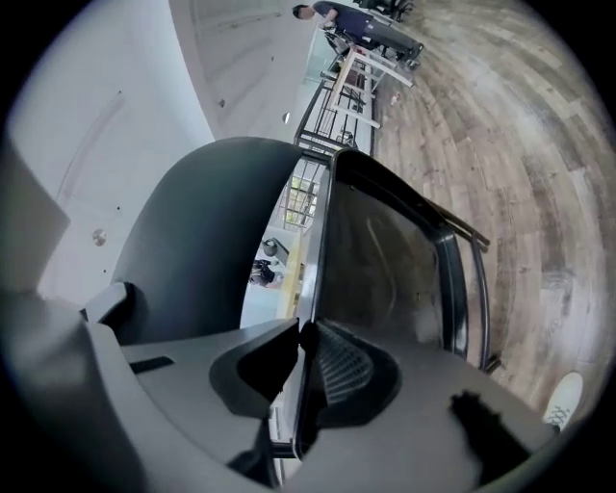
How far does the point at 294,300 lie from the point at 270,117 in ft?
26.05

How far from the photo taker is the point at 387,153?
1285mm

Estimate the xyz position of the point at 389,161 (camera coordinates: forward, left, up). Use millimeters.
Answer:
(1239, -784, 844)

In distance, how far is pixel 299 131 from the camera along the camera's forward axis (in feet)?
4.96

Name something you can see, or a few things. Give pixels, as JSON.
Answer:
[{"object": "seat panel", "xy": [384, 259]}]

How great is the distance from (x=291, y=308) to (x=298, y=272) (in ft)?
0.38

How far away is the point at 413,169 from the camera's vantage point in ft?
2.94

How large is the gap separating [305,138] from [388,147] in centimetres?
98.7

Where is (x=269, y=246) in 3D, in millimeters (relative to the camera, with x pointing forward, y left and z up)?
(1450, 436, -21)

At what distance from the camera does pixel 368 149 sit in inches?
62.96

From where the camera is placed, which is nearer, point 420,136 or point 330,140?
point 420,136

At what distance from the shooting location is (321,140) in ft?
5.24

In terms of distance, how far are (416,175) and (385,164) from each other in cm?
54.6

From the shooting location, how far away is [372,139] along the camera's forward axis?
1.63 metres

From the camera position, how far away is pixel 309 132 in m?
1.54

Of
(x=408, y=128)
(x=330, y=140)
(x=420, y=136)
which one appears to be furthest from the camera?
(x=330, y=140)

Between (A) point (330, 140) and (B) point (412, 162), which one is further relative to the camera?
(A) point (330, 140)

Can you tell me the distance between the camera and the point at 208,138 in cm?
151.3
